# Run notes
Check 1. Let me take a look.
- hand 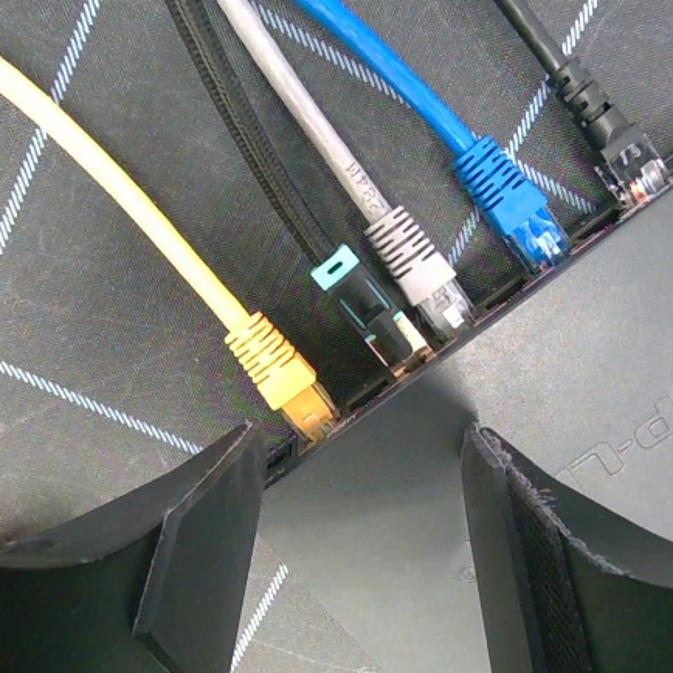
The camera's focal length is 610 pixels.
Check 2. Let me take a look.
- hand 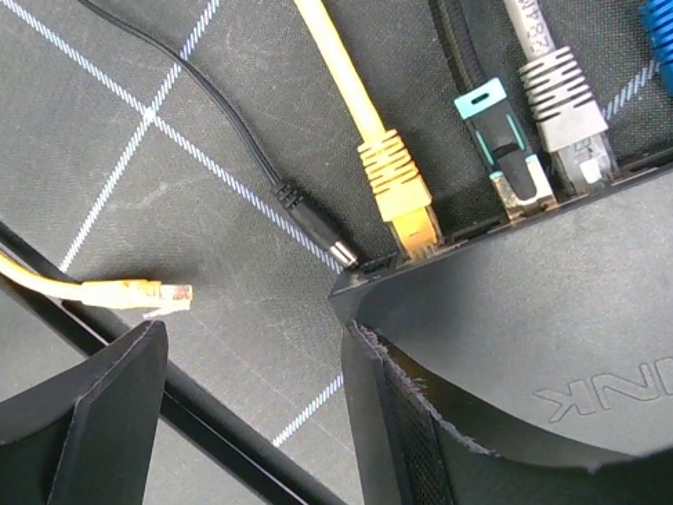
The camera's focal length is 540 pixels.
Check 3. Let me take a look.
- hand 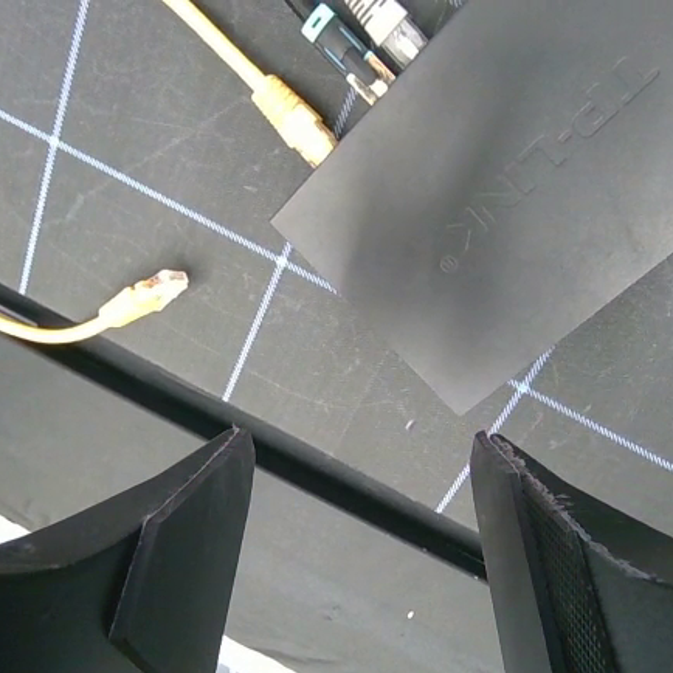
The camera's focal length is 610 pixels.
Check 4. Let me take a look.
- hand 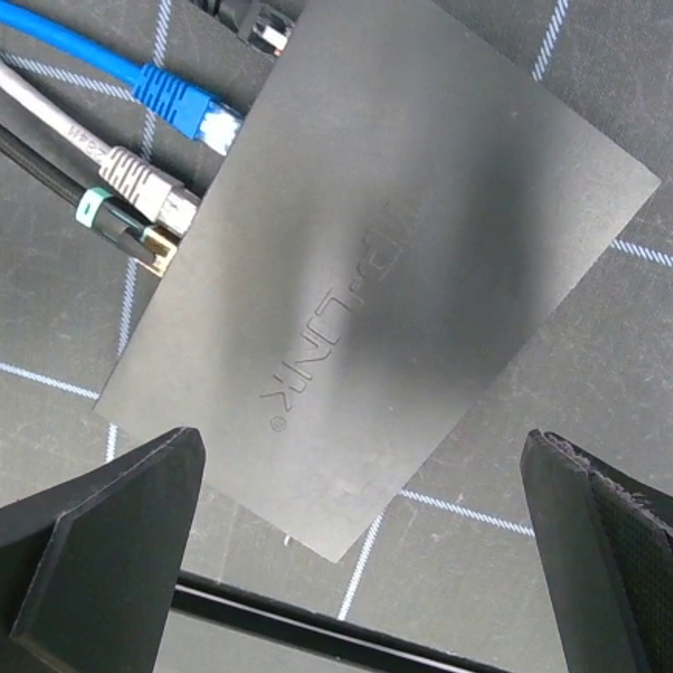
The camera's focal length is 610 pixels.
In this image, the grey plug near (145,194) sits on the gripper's left.
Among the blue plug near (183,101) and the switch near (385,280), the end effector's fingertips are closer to the switch.
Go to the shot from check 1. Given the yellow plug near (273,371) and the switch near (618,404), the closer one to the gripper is the yellow plug.
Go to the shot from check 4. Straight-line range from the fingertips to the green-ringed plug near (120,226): 103 mm.
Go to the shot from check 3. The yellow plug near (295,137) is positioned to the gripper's left.
